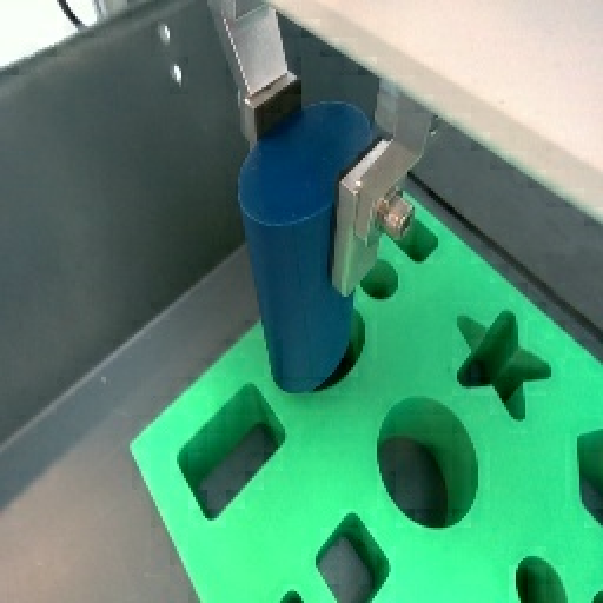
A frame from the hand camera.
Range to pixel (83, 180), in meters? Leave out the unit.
0.231

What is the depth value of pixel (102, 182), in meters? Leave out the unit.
0.238

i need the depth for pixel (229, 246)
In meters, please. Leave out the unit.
0.319

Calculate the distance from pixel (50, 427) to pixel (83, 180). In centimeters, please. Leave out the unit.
13.3

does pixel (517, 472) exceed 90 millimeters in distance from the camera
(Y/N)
Y.

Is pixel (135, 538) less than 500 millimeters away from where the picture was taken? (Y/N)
Y.

